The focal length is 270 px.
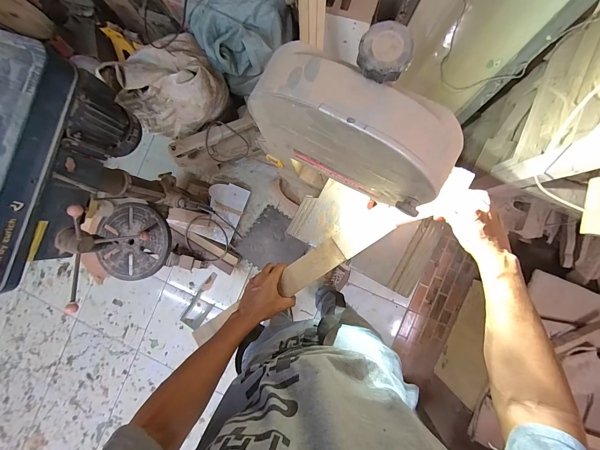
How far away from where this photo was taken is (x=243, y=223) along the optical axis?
1378mm

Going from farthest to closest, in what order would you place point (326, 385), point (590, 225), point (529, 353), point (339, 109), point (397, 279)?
point (590, 225) > point (397, 279) > point (529, 353) > point (326, 385) > point (339, 109)

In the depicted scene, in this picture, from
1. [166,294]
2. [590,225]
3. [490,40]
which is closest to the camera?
[590,225]

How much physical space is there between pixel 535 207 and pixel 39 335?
90.30 inches

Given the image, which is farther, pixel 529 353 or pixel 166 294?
pixel 166 294

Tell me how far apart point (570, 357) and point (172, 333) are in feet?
5.350

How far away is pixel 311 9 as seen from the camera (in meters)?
0.758

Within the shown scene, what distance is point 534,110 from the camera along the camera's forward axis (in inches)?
31.66

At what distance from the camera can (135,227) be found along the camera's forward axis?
953mm

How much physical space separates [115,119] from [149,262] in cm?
48.9

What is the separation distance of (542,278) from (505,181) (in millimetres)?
393

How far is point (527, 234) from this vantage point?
3.025 ft

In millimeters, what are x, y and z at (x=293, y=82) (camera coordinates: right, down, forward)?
(-7, -136, 252)

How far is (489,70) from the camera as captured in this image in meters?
0.893

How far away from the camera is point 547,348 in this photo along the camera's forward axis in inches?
13.99

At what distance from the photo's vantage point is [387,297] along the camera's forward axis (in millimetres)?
1310

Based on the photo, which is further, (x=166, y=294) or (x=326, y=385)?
(x=166, y=294)

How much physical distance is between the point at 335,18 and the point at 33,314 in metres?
1.948

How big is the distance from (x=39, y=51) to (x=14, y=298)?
1525 millimetres

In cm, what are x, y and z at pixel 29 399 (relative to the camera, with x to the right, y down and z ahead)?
(-137.7, 88.8, 134.5)

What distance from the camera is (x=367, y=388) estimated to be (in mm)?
355

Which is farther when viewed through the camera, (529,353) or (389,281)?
(389,281)

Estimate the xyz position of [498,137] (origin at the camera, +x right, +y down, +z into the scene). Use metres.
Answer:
(0.750, -0.328, 1.002)
